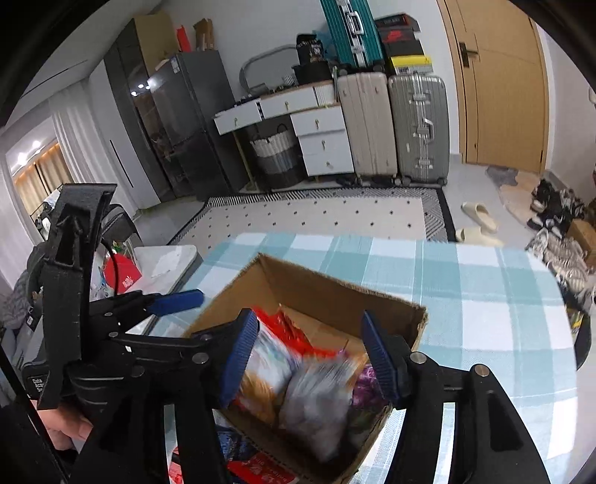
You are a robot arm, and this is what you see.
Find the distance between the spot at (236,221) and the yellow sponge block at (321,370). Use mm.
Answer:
Yellow sponge block not found.
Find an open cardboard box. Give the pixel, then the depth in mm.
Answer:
(335,287), 231 millimeters
